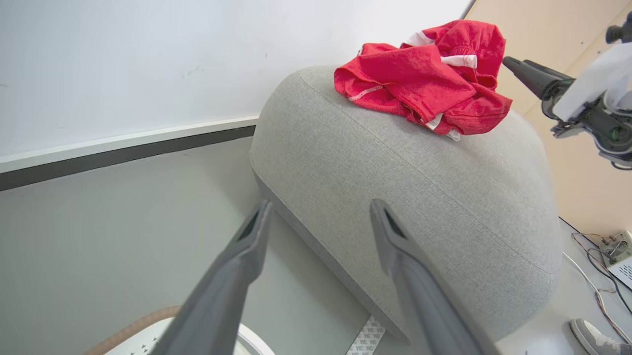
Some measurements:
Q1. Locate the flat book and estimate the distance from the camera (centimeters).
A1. flat book not found

Q2. How do point (489, 69) and point (487, 210) compare, which is closer to the camera?
A2. point (487, 210)

Q3. Distance from camera to the clothing: does it exceed 49 centimetres? Yes or no?
A3. no

Q4. Where in the image do you see the dark baseboard, and how far from the camera (in centimeters)?
A4. (123, 153), 52.3 centimetres

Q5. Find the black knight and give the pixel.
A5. black knight not found

